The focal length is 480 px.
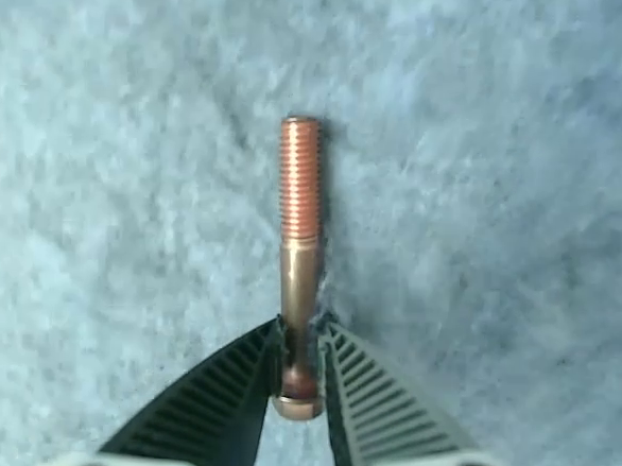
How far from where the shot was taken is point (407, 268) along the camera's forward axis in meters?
0.12

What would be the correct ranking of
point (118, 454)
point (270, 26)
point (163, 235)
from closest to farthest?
point (118, 454) → point (270, 26) → point (163, 235)

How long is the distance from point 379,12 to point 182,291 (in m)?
0.08

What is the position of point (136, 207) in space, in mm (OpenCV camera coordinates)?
(-43, -6, 118)

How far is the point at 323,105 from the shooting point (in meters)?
0.11

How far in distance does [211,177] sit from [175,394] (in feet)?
0.16

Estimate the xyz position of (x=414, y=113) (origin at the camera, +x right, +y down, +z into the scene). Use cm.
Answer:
(2.3, -2.7, 10.8)

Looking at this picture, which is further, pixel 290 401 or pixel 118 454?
pixel 290 401

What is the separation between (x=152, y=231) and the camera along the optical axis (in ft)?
0.40

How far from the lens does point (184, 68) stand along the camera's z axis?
0.344 feet

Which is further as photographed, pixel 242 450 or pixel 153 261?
pixel 153 261

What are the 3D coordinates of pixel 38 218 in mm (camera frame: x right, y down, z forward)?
(-68, -4, 120)

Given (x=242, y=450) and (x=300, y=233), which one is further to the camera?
(x=300, y=233)

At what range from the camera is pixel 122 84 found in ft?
0.35

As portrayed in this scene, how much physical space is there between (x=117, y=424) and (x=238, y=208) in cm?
8.3

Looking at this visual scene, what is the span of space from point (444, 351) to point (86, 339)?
0.10 m

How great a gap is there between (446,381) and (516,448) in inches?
1.39

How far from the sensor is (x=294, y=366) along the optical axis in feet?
0.39

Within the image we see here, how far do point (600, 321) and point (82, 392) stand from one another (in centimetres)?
14.8

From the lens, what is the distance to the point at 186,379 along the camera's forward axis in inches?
3.76

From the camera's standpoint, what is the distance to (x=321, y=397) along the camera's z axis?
12.2cm

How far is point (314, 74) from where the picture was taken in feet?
0.34

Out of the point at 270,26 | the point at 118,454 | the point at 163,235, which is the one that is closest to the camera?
the point at 118,454
